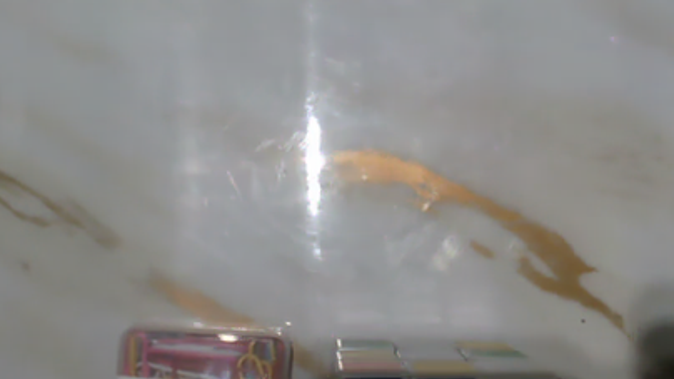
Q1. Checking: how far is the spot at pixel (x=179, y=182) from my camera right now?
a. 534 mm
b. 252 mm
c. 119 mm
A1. b. 252 mm

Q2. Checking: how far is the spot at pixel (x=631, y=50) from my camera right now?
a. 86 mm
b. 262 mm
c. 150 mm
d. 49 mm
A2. b. 262 mm

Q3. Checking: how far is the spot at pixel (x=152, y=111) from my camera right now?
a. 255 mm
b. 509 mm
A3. a. 255 mm

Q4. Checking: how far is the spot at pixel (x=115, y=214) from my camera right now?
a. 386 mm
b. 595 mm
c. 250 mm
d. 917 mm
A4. c. 250 mm

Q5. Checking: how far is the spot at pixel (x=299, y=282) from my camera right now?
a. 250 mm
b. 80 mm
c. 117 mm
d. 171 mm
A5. a. 250 mm

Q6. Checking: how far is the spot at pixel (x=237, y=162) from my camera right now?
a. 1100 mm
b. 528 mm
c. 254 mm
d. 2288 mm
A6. c. 254 mm

